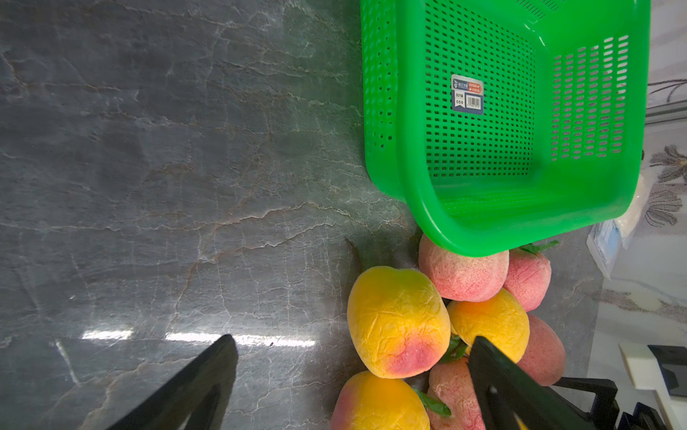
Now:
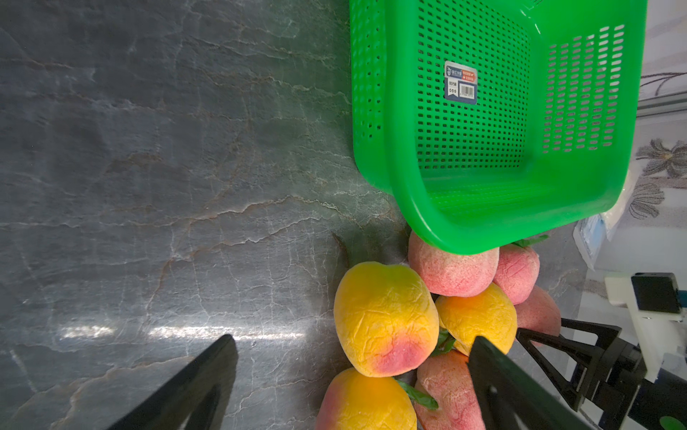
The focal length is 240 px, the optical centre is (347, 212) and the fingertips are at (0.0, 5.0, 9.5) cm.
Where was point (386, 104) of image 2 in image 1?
[397, 116]
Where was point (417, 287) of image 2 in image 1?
[428, 290]
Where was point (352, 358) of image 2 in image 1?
[365, 358]
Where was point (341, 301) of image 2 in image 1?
[354, 302]
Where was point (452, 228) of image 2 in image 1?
[462, 231]
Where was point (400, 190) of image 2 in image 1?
[412, 195]
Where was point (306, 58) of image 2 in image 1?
[321, 76]
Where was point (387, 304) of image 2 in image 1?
[399, 306]
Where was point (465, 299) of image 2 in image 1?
[476, 304]
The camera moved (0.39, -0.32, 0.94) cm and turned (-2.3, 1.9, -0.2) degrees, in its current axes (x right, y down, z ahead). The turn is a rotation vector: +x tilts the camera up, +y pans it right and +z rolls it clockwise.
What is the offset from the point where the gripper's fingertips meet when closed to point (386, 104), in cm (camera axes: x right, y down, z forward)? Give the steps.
Match in image 1: (397, 116)
Lens distortion: small
Without the rotation = (397, 116) rotated by (2.3, -1.9, 0.2) degrees = (390, 105)
Shift in x = 390 - 386 = 4 px, too small to triangulate
Depth by eye ≈ 10.9 cm
Right of the camera ≈ 1.7 cm
Down from the camera ≈ -4.6 cm
Offset = (right, down, depth) - fingertips = (1.7, -4.6, 10.9) - (0.0, 5.0, 9.5) = (1.7, -9.6, 1.4) cm
Between the fingers? no
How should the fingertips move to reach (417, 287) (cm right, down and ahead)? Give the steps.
Match in image 1: (428, 290)
Lens distortion: small
Without the rotation = (428, 290) rotated by (2.3, -1.9, 0.2) degrees = (418, 279)
Shift in y = 279 - 287 = -8 px, too small to triangulate
Depth by eye ≈ 17.1 cm
Right of the camera ≈ 4.9 cm
Down from the camera ≈ 5.0 cm
Offset = (right, down, depth) - fingertips = (4.9, 5.0, 17.1) - (0.0, 5.0, 9.5) = (4.9, 0.0, 7.6) cm
Between the fingers? no
